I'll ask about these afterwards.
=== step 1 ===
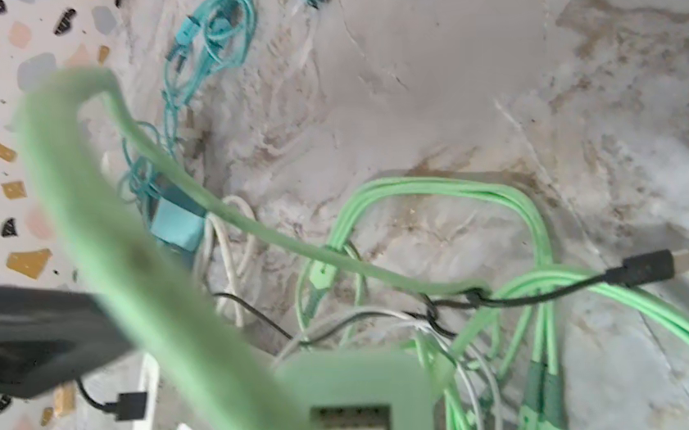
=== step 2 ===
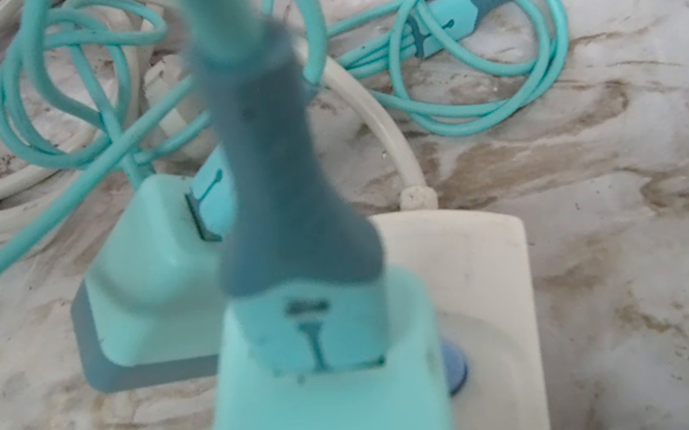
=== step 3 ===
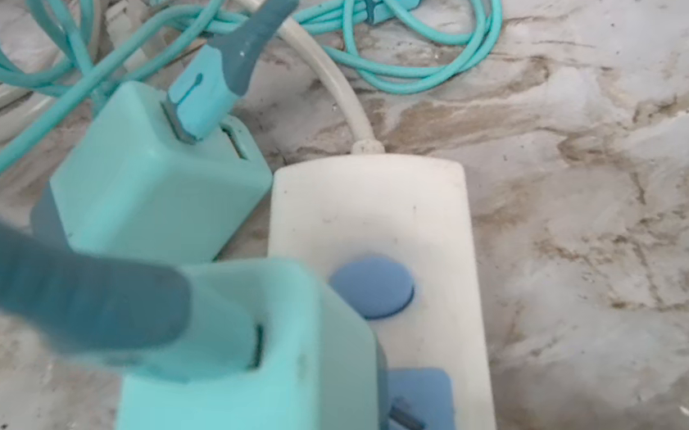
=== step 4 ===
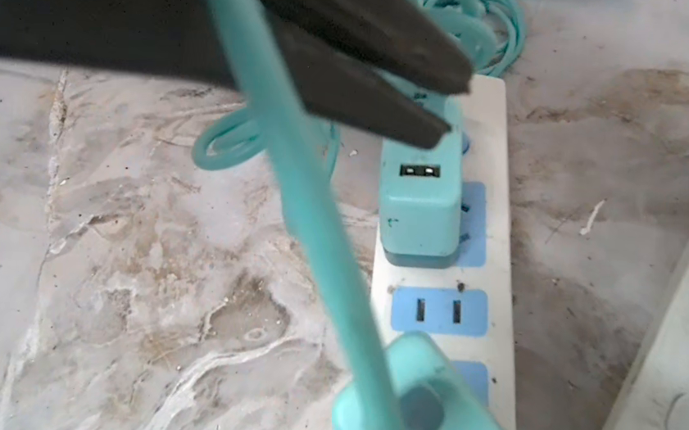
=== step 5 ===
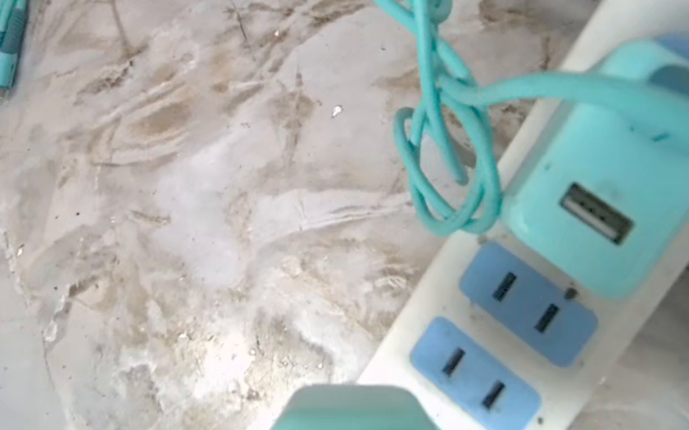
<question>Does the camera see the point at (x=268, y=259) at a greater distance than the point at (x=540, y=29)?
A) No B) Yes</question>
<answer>B</answer>
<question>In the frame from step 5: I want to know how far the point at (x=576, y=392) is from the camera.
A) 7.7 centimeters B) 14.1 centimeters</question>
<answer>B</answer>
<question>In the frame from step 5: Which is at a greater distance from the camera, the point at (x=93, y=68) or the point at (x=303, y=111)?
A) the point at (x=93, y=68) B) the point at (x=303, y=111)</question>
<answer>A</answer>
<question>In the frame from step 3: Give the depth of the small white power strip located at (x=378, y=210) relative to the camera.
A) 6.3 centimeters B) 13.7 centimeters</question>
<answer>B</answer>
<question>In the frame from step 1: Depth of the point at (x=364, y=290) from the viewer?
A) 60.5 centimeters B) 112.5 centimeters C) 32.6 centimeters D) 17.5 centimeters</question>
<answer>C</answer>
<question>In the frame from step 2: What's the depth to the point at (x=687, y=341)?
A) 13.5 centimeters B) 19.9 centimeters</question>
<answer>A</answer>
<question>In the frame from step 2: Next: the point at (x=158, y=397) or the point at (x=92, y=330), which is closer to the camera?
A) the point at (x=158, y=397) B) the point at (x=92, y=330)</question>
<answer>B</answer>
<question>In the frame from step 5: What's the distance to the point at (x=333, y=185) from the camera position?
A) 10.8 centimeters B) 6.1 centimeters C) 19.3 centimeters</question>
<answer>C</answer>
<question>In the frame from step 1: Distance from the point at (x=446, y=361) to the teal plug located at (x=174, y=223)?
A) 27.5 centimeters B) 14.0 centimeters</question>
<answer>A</answer>
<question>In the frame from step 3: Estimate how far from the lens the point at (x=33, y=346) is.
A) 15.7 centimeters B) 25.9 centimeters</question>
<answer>A</answer>
